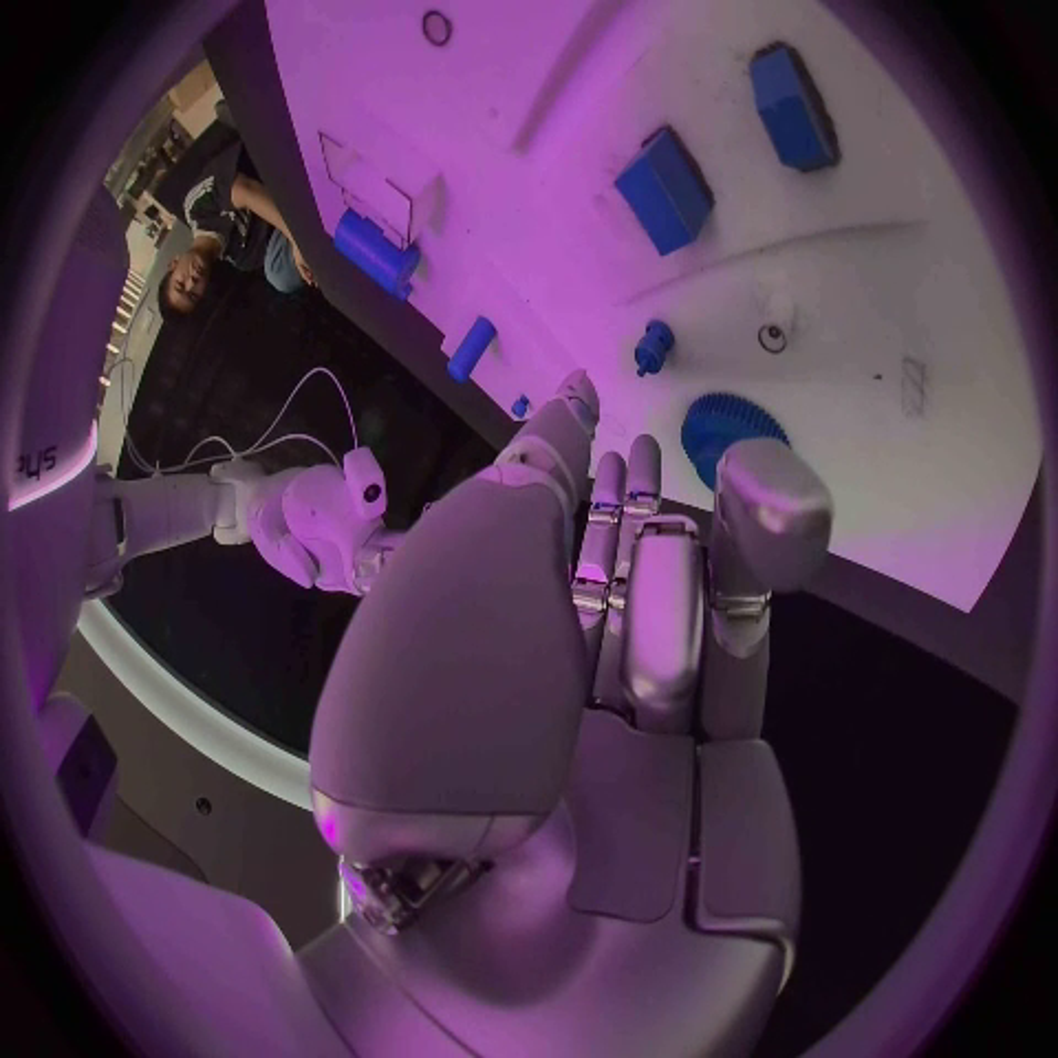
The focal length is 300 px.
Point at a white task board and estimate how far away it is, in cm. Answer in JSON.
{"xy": [545, 258], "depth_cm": 11.9}
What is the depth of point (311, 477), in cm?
27.1
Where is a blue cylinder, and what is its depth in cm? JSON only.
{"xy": [483, 331], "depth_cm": 17.9}
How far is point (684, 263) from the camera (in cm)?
7.5
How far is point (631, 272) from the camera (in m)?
0.094
